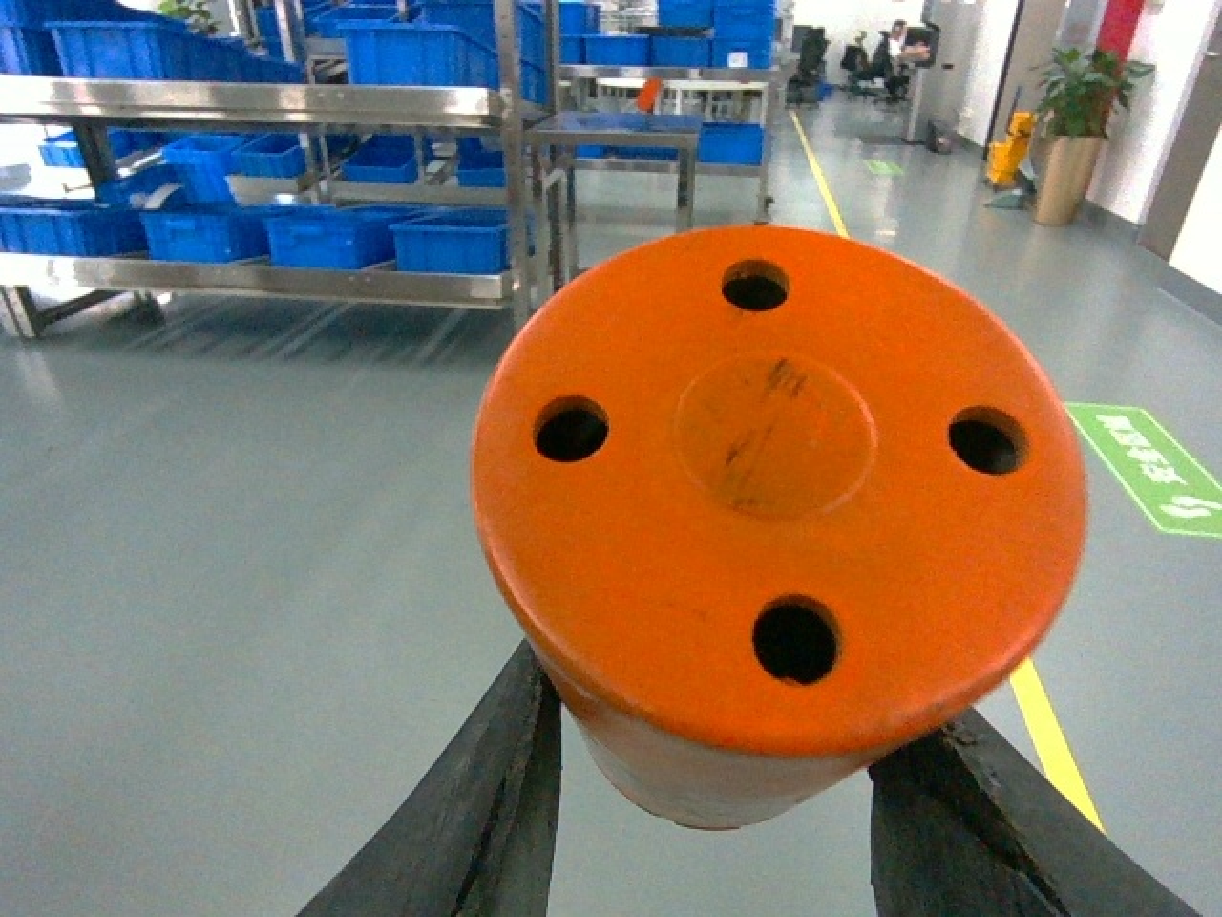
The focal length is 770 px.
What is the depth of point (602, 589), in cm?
6.5
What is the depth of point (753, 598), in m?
0.065
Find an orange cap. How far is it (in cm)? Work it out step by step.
Pixel: (783, 497)
Edges: (523, 627), (1029, 356)
Size in the image = sqrt((1029 - 523)^2 + (627 - 356)^2) = 574 px
True size: about 5.0 cm
Distance = focal length * true size / size in the image = 770 * 5.0 / 574 = 6.7 cm
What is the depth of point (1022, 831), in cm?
6.6
